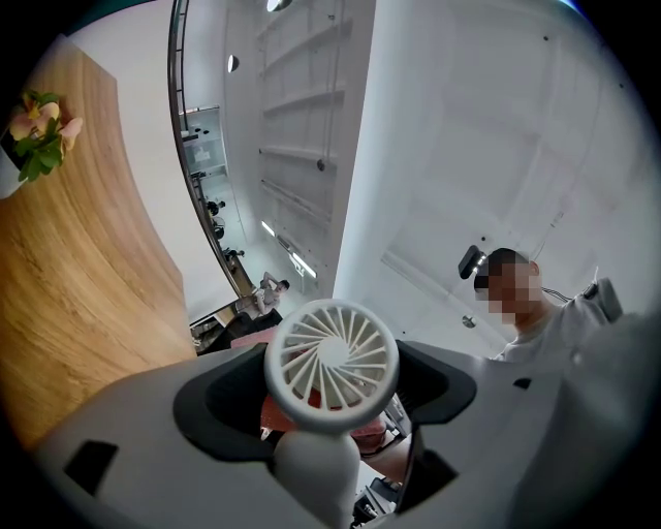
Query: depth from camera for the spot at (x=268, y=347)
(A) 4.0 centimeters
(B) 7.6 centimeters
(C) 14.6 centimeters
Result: (B) 7.6 centimeters
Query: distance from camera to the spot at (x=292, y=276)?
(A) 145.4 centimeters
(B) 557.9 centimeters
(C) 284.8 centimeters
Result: (B) 557.9 centimeters
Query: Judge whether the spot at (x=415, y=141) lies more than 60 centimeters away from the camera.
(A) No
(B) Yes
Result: (B) Yes
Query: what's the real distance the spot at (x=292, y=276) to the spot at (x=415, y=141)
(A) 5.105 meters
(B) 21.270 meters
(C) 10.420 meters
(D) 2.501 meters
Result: (A) 5.105 meters
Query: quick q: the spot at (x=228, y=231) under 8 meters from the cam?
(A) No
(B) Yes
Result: (B) Yes
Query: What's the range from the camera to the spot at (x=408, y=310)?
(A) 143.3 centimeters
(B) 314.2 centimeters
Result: (B) 314.2 centimeters
